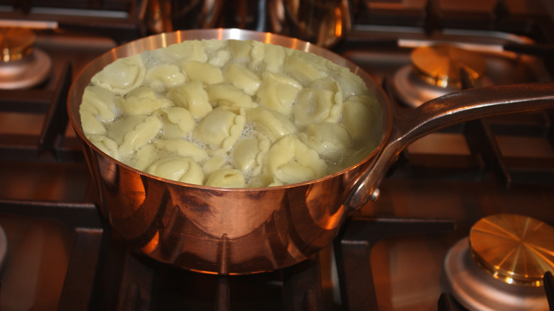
Answer this for the image: the pot rim at (229, 34) closer to the camera than the copper pot body at (207, 208)?
No

Please determine how far apart the copper pot body at (207, 208) and the pot rim at (229, 34) are. [inches] Number only.
6.4

Estimate how far from the lens the brass burner cap at (447, 64) is. [inches] Number only.
25.7

How far is pixel (95, 251) from me, looking through this camera? [inches] Number only.
19.7

